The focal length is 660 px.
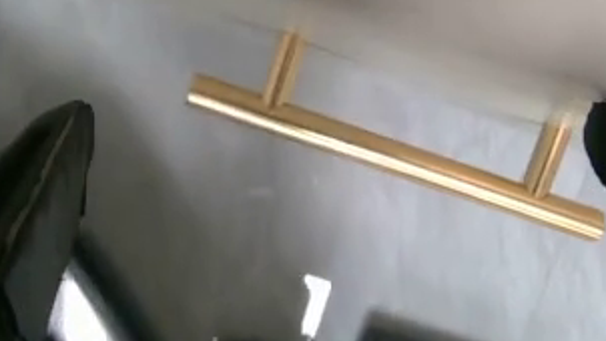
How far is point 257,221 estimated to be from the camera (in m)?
0.654

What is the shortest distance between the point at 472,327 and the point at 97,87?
44.9 centimetres

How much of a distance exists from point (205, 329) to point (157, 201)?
0.141 meters

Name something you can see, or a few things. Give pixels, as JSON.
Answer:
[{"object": "handle", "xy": [400, 157]}]

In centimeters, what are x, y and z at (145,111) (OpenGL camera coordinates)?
(-15.5, 5.8, -63.4)

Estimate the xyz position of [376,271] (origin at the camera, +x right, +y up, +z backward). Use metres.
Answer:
(0.073, -0.102, -0.665)

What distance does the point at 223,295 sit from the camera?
0.666 metres

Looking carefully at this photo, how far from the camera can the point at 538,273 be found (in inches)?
26.43

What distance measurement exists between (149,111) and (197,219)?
11.7cm

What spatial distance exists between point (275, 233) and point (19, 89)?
289 millimetres

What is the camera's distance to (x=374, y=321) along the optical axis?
0.669 meters

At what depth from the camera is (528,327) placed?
26.77 inches

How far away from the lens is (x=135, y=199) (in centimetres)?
64.7

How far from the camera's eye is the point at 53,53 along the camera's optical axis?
0.636 meters

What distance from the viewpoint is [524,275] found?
671mm
